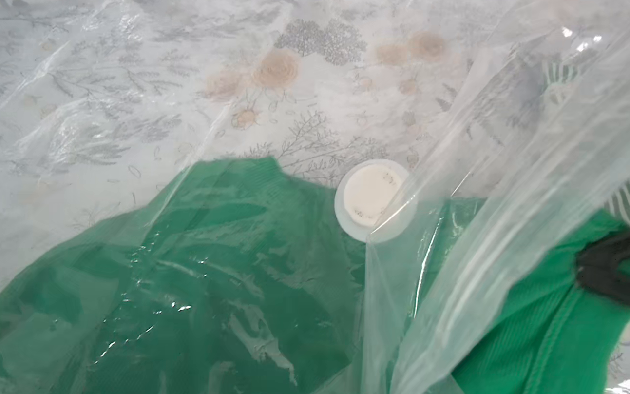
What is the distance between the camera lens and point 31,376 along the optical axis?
0.18m

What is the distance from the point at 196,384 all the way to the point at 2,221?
161mm

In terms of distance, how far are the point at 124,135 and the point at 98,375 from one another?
6.07 inches

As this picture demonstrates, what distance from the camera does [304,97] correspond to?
0.922 feet

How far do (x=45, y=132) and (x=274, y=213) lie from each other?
0.562 feet

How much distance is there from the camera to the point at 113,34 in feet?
1.06

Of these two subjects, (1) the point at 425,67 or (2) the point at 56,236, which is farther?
(1) the point at 425,67

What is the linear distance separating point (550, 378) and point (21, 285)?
0.889ft

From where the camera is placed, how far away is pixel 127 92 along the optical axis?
0.947 ft

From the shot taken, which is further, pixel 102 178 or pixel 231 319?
pixel 102 178

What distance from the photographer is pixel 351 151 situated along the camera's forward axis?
0.25 metres

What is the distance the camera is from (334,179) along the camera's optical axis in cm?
24.1

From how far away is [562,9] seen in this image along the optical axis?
33.5 centimetres

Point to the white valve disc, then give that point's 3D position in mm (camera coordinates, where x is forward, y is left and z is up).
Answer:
(372, 199), at (206, -38, -2)

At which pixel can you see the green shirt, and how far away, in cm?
(162, 294), 19.7 cm

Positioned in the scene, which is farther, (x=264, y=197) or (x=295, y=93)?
(x=295, y=93)

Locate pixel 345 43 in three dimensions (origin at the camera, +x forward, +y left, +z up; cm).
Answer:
(31.2, -3.2, 12.9)

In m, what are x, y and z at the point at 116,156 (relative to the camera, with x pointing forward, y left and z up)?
(0.260, 0.131, 0.024)

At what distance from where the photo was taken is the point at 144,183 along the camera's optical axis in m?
0.25

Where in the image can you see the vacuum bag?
(516,132)
